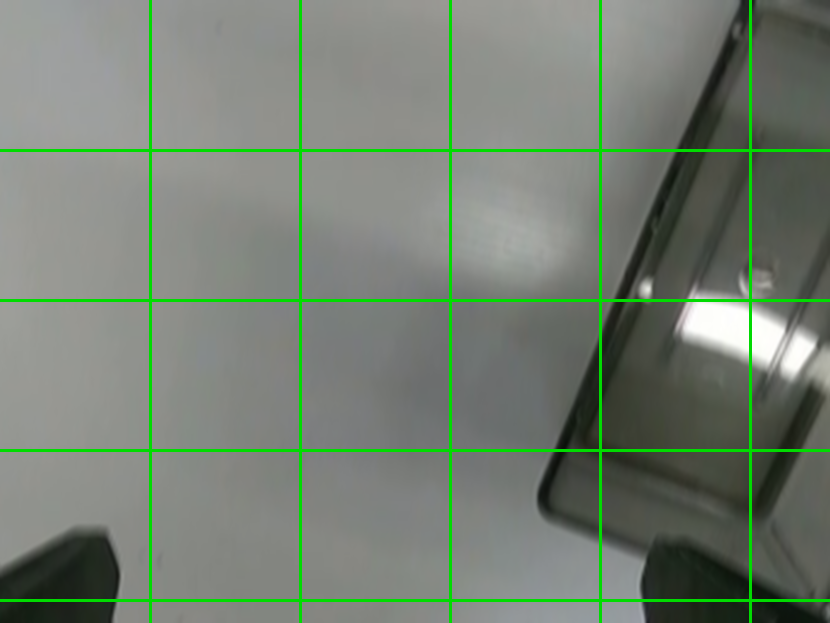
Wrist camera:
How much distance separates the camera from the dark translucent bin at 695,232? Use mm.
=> 294
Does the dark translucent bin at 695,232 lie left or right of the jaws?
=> right
